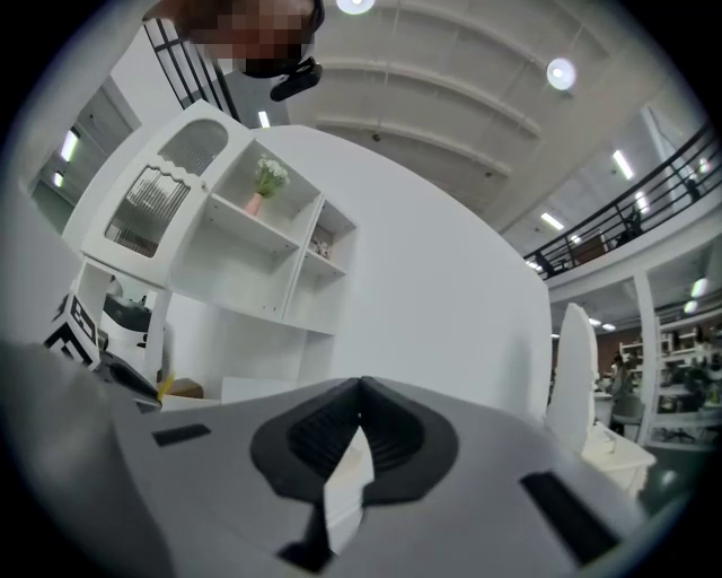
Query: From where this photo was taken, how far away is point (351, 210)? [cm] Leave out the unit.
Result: 121.4
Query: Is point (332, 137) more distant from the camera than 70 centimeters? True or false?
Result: true
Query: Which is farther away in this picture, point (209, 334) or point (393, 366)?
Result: point (393, 366)
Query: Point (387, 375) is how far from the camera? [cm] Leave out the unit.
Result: 91.6
